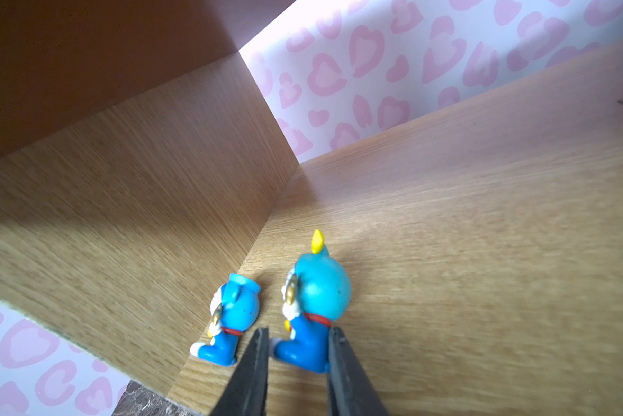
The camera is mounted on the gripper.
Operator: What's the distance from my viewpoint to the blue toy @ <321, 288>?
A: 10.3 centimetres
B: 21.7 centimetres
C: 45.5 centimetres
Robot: A
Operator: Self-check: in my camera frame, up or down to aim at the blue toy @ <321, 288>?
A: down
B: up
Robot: B
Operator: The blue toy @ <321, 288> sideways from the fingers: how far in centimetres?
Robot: 1.0 centimetres right
